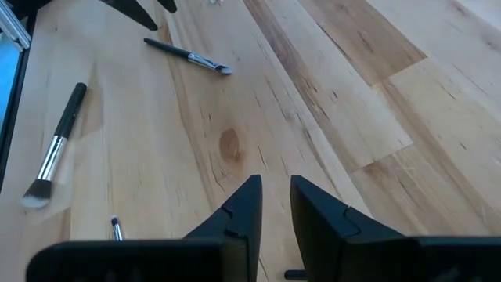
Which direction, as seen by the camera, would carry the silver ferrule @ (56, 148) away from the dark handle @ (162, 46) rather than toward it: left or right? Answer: left
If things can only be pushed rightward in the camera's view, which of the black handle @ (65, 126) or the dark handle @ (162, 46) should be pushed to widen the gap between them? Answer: the dark handle
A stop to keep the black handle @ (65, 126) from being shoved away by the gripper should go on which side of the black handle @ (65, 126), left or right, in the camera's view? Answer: left
